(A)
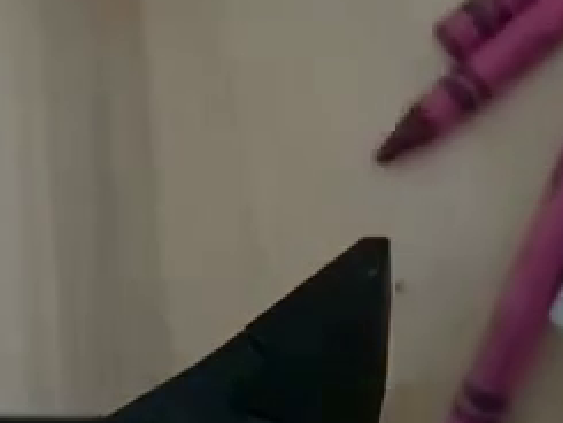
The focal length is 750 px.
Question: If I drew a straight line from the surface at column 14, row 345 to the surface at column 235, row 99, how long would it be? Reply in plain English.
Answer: About 7.0 centimeters apart.

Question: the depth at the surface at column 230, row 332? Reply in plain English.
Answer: 15.2 centimeters or so.

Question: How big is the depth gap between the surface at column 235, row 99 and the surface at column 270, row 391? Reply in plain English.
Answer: Estimated 9.1 centimeters.

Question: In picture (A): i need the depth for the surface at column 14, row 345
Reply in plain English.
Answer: About 17.3 centimeters from the camera.

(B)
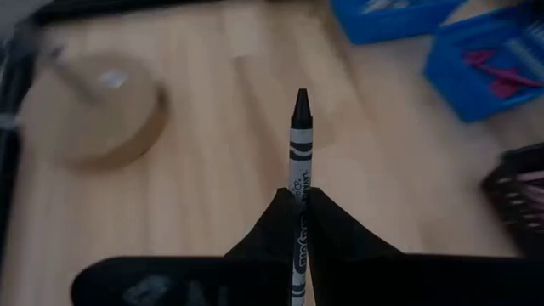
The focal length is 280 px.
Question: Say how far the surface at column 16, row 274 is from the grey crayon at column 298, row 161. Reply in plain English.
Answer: Roughly 29.7 centimeters in a straight line.

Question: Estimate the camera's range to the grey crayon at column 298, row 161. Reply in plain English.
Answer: 9.3 centimeters or so.

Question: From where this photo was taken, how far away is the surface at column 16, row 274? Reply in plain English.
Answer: Looks like 24.2 centimeters.

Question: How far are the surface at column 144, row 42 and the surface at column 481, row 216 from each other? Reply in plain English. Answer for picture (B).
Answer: 44.5 centimeters

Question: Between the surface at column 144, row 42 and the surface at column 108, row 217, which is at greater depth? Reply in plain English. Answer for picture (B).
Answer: My answer is the surface at column 144, row 42.

